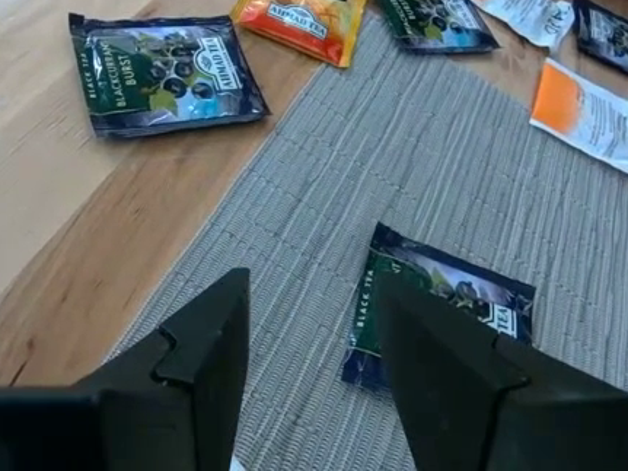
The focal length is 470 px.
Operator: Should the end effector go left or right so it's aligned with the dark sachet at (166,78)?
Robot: left
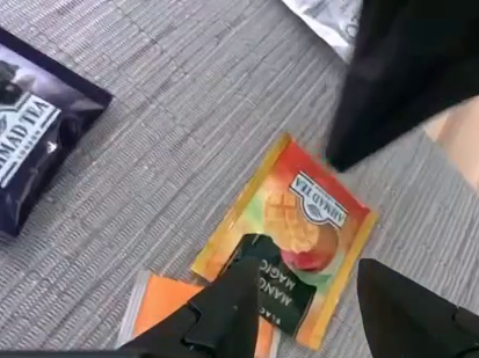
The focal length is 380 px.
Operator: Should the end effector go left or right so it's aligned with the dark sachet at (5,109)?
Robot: left
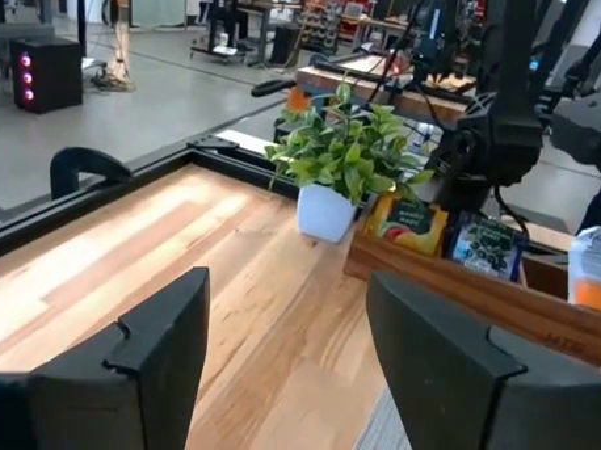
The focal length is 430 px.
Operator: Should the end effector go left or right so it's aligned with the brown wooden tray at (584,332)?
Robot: right
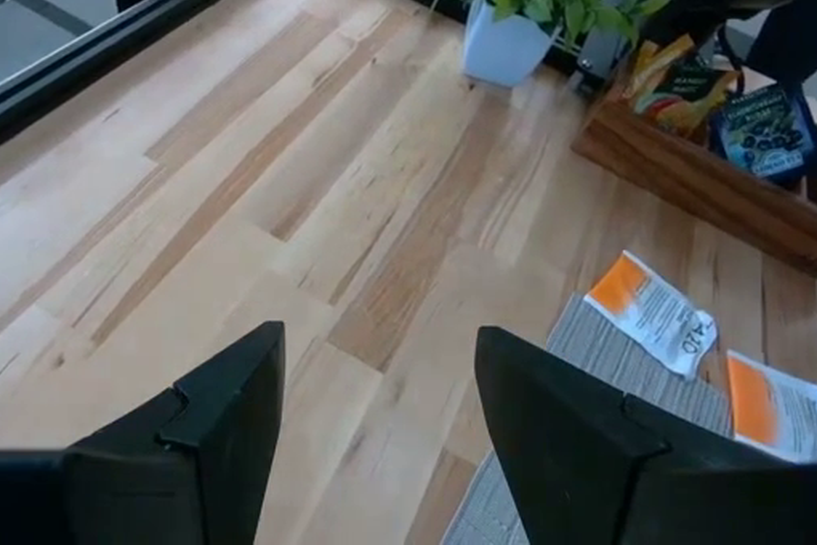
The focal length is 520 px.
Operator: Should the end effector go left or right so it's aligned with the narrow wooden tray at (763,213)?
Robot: right
